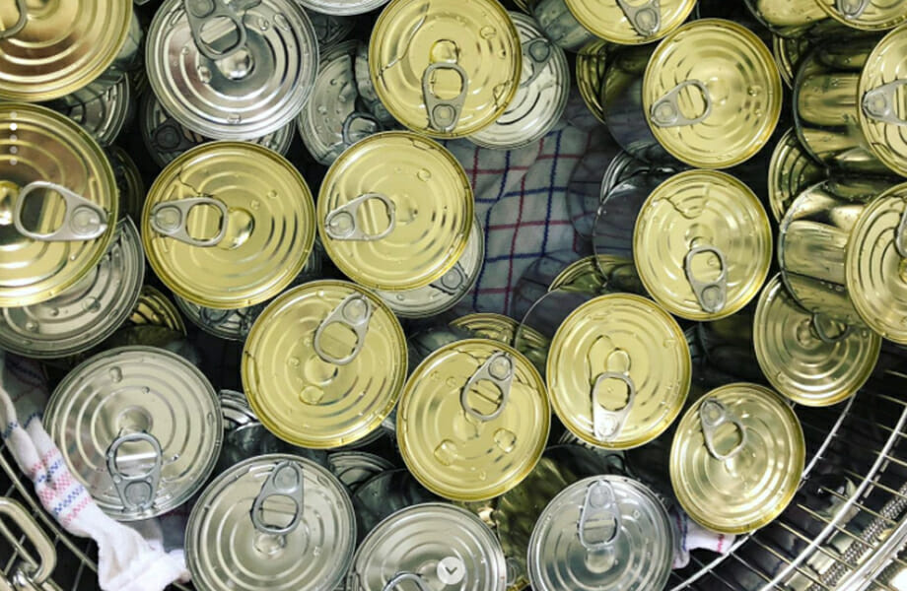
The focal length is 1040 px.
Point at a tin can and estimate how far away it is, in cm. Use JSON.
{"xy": [137, 429], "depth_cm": 45.9}
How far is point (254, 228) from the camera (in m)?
0.458
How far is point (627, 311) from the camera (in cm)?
50.6
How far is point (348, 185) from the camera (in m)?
0.467
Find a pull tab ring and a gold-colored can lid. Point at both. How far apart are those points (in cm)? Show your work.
Pull tab ring: pixel (74, 215), depth ≈ 42.1 cm
Gold-colored can lid: pixel (229, 225), depth ≈ 45.4 cm
Gap in the image plane ≈ 5.5 cm
Depth gap = 45.4 − 42.1 = 3.3 cm
Distance = √(gap in the image plane² + depth gap²) = √(5.5² + 3.3²) = 6.4 cm
